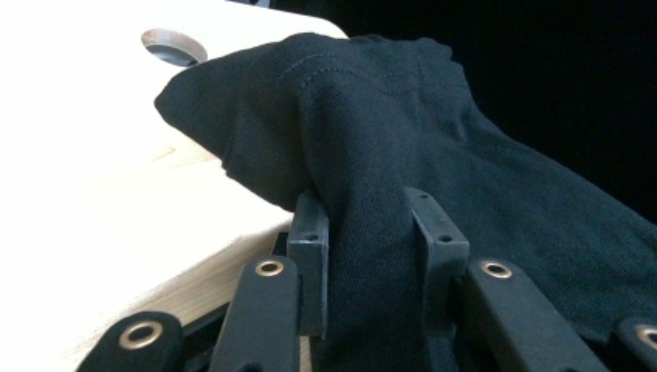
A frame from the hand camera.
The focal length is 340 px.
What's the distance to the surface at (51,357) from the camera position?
~12.5 cm

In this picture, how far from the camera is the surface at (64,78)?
~20.0 cm

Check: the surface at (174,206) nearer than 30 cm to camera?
yes

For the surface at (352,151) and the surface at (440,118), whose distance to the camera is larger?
the surface at (440,118)

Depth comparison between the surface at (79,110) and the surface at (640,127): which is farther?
the surface at (640,127)

